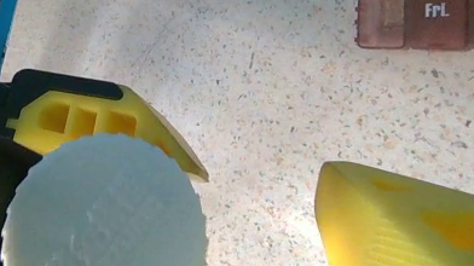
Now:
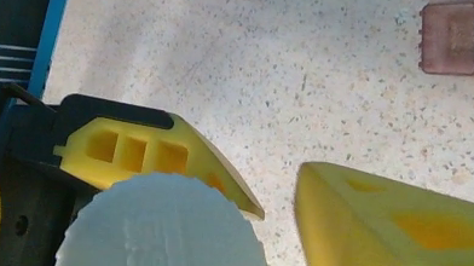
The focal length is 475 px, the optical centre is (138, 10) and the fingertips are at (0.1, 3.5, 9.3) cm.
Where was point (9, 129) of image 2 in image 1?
out of view
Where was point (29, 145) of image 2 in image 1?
out of view
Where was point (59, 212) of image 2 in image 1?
[14, 183]
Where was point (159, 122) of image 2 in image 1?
[108, 94]
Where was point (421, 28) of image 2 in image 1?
[357, 6]
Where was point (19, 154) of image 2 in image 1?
out of view
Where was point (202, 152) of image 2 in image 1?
[149, 119]
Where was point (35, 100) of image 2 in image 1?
out of view
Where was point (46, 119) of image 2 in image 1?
out of view
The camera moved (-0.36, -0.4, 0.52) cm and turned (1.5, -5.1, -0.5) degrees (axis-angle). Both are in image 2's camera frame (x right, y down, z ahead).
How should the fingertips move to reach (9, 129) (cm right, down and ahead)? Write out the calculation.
In image 1: out of view, so can't triangulate
Depth by eye ≈ 17.1 cm
Right of the camera = (x - centre x) × depth / focal length = (9 - 138) × 17.1 / 475 = -4.6 cm
Down from the camera = (y - centre y) × depth / focal length = (129 - 10) × 17.1 / 475 = 4.3 cm
Offset = (right, down, depth) - fingertips = (-4.6, 4.3, 17.1) - (0.1, 3.5, 9.3) = (-4.7, 0.8, 7.8) cm
Would the fingertips close on that exact spot? no
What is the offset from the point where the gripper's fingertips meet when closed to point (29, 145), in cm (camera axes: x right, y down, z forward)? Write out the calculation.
In image 1: out of view, so can't triangulate
Depth by eye ≈ 16.5 cm
Right of the camera = (x - centre x) × depth / focal length = (29 - 138) × 16.5 / 475 = -3.8 cm
Down from the camera = (y - centre y) × depth / focal length = (145 - 10) × 16.5 / 475 = 4.7 cm
Offset = (right, down, depth) - fingertips = (-3.8, 4.7, 16.5) - (0.1, 3.5, 9.3) = (-3.9, 1.2, 7.2) cm
Would the fingertips close on that exact spot? no
